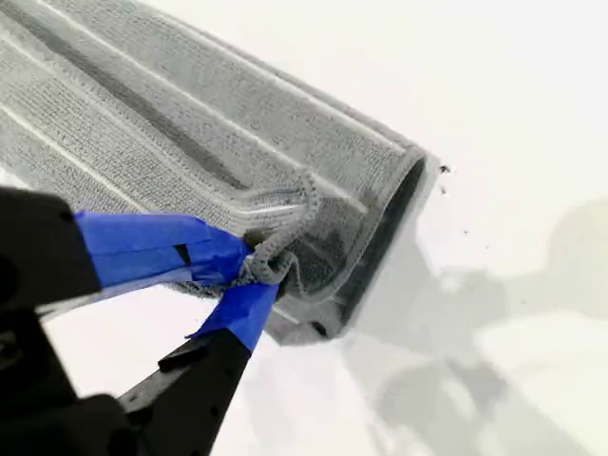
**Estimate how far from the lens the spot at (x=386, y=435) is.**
187 mm

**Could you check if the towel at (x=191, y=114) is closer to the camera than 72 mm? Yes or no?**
no

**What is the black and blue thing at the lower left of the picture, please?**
A robot gripper

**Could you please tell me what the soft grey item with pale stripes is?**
It is a striped cloth that looks like a towel.

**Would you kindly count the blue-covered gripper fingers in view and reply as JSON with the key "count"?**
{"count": 2}

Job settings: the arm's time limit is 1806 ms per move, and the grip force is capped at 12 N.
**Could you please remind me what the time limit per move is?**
1806 ms

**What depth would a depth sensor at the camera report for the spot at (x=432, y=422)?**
178 mm

